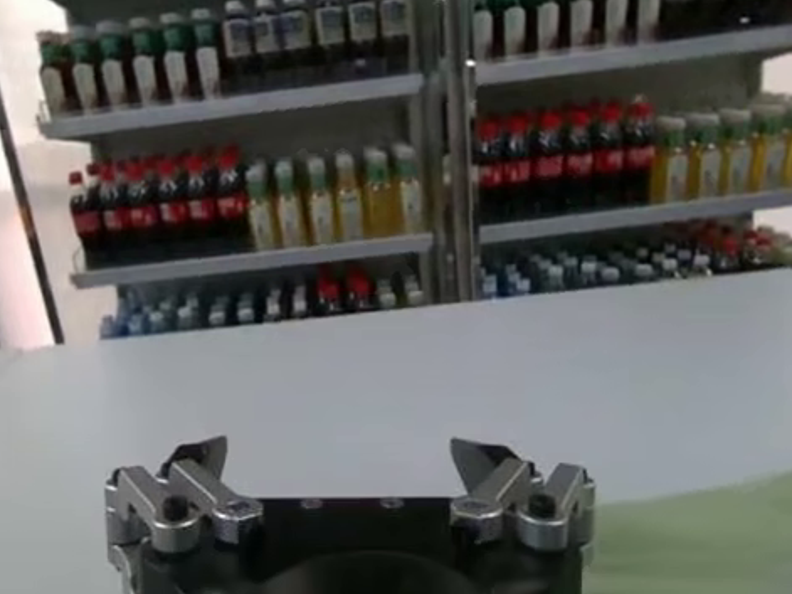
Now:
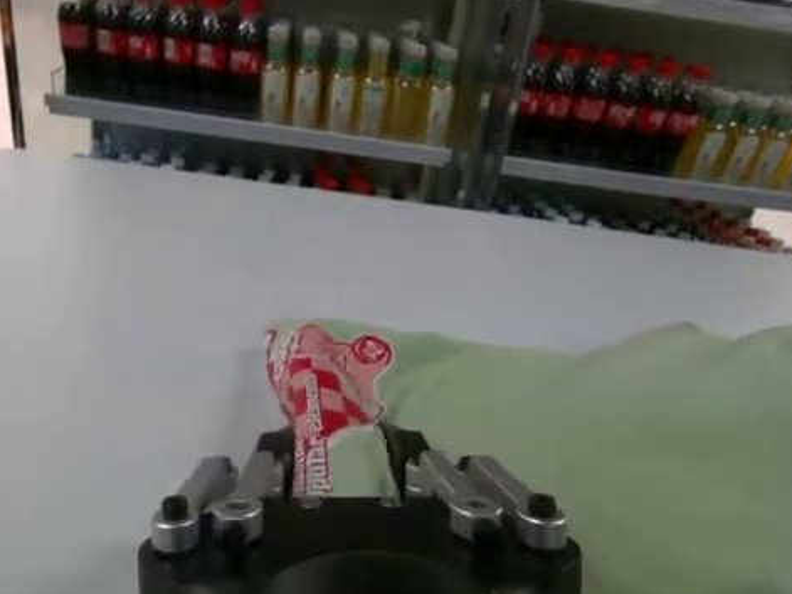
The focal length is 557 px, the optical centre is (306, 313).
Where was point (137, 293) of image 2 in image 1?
[135, 458]
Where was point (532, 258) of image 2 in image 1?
[476, 341]
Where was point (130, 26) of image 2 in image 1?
[129, 202]
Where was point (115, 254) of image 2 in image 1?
[118, 427]
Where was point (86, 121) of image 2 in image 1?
[110, 288]
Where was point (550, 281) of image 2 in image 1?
[490, 361]
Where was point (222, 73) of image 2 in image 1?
[214, 220]
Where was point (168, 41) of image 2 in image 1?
[163, 206]
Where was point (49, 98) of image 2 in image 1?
[74, 277]
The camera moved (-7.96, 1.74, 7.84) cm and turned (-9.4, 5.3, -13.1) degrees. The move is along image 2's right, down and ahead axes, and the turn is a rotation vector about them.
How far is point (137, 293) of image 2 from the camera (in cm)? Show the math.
In image 1: (135, 458)
Lens distortion: small
Corrected for the turn = (135, 458) rotated by (9.4, -5.3, 13.1) degrees = (63, 319)
Disparity in x = 63 - 137 = -74 px
Pixels from centre = 63 - 306 = -243 px
Depth = (focal length · move right - pixels from centre · move ahead) / disparity = (557 · (-7.96) - (-243) · 7.84) / (-74) = (-4433.72 - (-1905.12)) / (-74) = -2528.6 / (-74) = 34.2 cm
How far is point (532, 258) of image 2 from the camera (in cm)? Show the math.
In image 1: (476, 341)
Lens distortion: small
Corrected for the turn = (476, 341) rotated by (9.4, -5.3, 13.1) degrees = (421, 282)
Disparity in x = 421 - 532 = -111 px
Pixels from centre = 421 - 306 = 115 px
Depth = (focal length · move right - pixels from centre · move ahead) / disparity = (557 · (-7.96) - 115 · 7.84) / (-111) = (-4433.72 - 901.6) / (-111) = -5335.32 / (-111) = 48.1 cm
